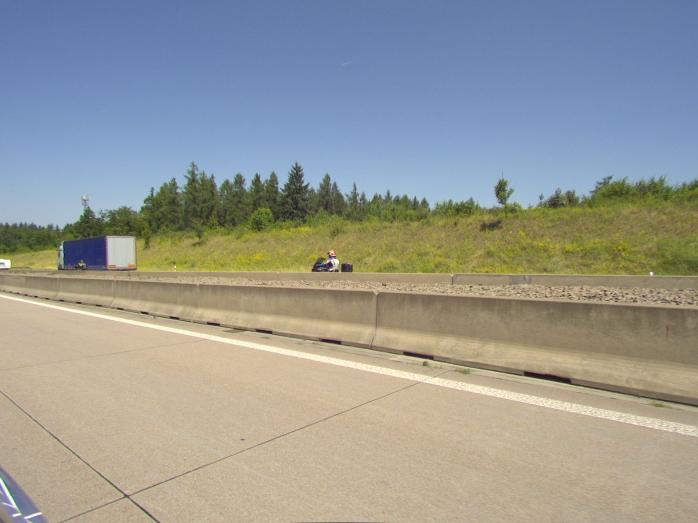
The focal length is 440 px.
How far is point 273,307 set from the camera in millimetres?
9656

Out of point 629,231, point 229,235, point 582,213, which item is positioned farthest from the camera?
point 229,235

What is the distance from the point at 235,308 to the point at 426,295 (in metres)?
5.27

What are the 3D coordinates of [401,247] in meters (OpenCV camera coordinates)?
(4.60, -1.21, 38.21)

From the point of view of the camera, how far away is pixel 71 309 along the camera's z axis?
1571cm

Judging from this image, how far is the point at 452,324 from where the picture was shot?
679 cm

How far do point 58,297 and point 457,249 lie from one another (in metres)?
26.6

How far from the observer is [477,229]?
3603cm

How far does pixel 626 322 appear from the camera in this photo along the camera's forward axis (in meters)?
5.23

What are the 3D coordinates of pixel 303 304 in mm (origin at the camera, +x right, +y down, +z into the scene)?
(-935, 865, 8974)

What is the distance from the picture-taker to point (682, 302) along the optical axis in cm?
508

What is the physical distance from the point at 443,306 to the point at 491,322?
79cm

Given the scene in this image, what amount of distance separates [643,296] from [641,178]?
52.0 metres

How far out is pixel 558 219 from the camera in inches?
1271

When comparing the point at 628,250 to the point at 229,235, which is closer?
the point at 628,250

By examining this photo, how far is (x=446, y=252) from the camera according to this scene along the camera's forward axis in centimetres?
3467

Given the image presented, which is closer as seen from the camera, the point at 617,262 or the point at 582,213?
the point at 617,262

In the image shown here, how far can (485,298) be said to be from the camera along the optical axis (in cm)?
642

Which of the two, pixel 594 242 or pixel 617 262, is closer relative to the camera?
pixel 617 262

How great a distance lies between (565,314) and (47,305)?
19348 mm

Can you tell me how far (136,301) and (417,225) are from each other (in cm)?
3028

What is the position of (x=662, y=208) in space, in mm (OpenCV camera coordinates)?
(20396, -3352, 28647)

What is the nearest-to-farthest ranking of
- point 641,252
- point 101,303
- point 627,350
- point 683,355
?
point 683,355
point 627,350
point 101,303
point 641,252
